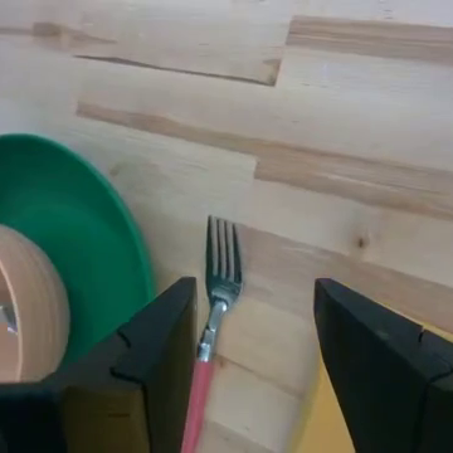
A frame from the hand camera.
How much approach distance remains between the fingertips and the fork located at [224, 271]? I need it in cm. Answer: approximately 14.5 centimetres
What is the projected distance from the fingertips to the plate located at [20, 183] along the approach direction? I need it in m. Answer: approximately 0.223 metres
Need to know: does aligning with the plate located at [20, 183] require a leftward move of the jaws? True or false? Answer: true
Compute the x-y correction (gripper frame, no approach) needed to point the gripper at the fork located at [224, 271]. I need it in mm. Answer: left: 13 millimetres, then down: 65 millimetres
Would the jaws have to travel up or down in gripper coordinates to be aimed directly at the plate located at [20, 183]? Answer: down
